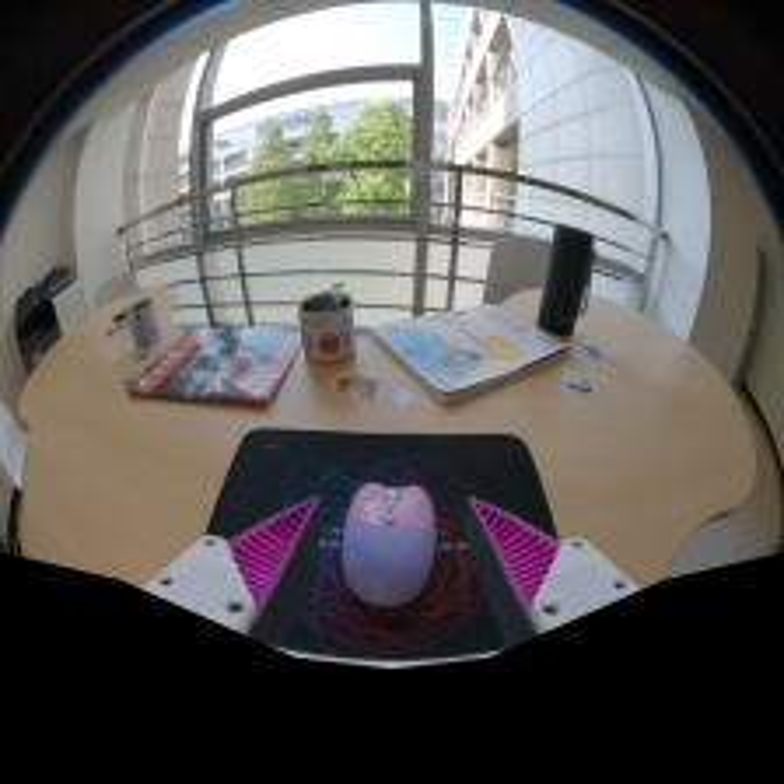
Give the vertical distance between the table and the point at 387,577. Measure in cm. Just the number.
3.6
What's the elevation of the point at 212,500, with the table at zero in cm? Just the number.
0.0
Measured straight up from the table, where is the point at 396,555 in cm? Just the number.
4.0
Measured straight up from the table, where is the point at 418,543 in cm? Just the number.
3.8
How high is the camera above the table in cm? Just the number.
22.7
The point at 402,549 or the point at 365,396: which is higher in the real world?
point at 402,549
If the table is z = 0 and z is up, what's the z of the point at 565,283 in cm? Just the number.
10.8
